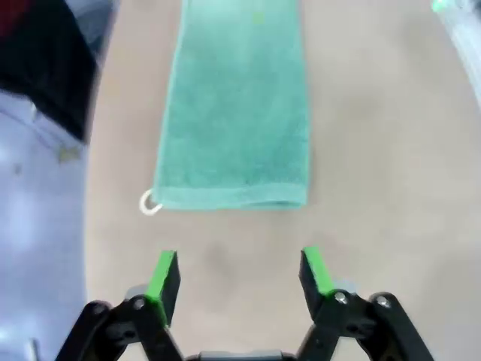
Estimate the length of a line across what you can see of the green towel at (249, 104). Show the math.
Real size ≈ 17.8 cm
Endpoints: (166, 104), (307, 104)
Size in pixels = 307 − 166 = 141 px
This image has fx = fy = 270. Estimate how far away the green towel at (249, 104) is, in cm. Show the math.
Distance from the camera = focal length × real size / size in pixels = 270 × 17.8 / 141 = 34.1 cm
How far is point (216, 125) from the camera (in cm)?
32.2
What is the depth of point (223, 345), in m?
0.274
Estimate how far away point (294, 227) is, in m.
0.295
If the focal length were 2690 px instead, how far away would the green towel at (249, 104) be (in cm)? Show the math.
Distance from the camera = focal length × real size / size in pixels = 2690 × 17.8 / 141 = 339.6 cm
